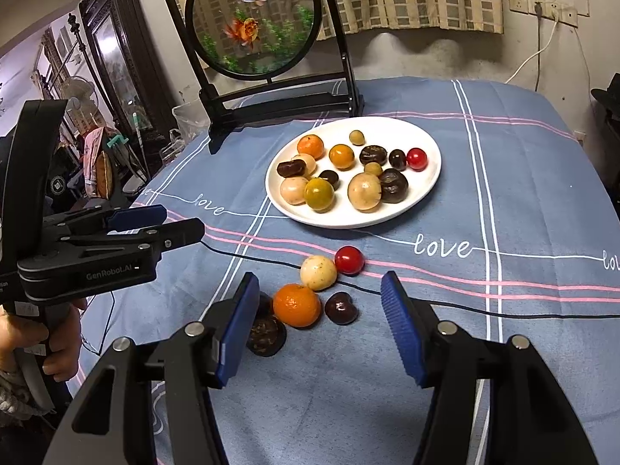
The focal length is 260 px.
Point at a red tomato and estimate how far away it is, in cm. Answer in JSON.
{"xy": [349, 260], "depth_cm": 26.7}
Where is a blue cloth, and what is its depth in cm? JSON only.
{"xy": [516, 229], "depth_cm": 24.3}
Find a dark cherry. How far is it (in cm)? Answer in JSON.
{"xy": [340, 308], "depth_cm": 23.5}
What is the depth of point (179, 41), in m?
1.138
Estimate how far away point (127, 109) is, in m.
1.364
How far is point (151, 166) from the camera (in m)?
1.555
